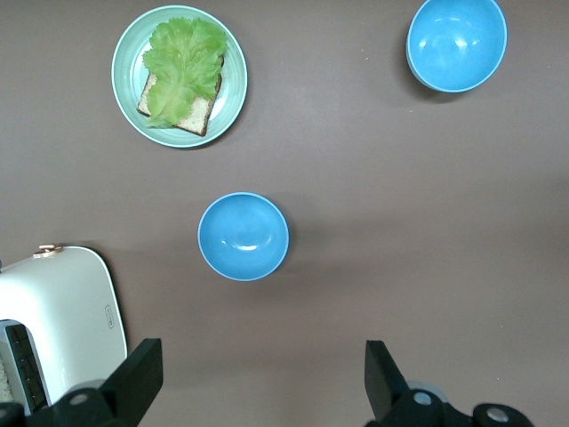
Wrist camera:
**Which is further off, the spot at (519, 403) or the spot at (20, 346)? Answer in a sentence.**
It's the spot at (519, 403).

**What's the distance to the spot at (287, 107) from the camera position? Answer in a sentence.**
The spot at (287, 107) sits about 53.1 centimeters away.

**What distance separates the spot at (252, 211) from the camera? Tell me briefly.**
Somewhere near 53.9 centimeters.

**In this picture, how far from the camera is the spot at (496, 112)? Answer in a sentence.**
It's roughly 52.8 centimeters from the lens.

